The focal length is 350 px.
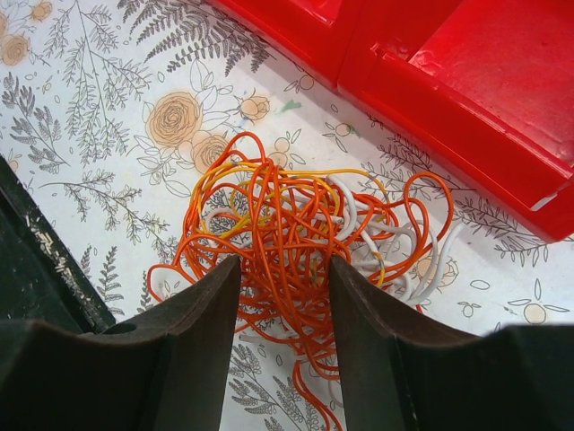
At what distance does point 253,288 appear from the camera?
18.5 cm

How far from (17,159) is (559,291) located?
0.354 metres

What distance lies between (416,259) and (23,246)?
270 millimetres

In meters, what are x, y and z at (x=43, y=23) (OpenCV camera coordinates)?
(-0.199, -0.159, 0.284)

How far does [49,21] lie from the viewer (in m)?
0.283

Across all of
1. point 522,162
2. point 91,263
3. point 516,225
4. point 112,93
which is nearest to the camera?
point 522,162

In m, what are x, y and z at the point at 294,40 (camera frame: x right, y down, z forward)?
(0.004, -0.092, 0.181)

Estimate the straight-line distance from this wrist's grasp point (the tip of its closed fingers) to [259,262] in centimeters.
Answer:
1.1

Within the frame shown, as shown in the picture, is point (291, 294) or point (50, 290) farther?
point (50, 290)

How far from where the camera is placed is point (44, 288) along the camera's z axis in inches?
9.54

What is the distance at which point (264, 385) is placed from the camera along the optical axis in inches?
7.35

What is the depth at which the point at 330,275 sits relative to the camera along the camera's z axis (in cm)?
14.3

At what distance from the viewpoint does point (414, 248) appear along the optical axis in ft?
0.561

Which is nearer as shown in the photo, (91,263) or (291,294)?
(291,294)

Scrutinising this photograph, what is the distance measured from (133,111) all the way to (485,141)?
0.218 metres

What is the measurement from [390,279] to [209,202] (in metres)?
0.114

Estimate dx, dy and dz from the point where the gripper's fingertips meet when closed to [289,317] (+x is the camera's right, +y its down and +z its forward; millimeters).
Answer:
(2, 24, 7)

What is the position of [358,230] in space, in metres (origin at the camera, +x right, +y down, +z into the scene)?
(0.033, 0.005, 0.163)

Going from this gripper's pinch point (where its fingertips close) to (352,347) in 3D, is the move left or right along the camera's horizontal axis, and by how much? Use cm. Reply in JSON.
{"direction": "right", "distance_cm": 1.9}

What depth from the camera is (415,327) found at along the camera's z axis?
0.075 meters

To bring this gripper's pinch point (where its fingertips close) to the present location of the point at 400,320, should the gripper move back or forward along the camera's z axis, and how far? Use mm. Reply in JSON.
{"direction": "back", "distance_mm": 68}

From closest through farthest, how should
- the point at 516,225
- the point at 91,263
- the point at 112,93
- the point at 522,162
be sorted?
the point at 522,162
the point at 516,225
the point at 91,263
the point at 112,93

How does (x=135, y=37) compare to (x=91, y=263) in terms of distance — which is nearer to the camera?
(x=91, y=263)

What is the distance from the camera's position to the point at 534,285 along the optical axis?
0.163 metres

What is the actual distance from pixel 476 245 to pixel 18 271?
0.299 m

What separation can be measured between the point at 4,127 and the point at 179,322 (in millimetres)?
293

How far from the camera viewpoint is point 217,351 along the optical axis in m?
0.102
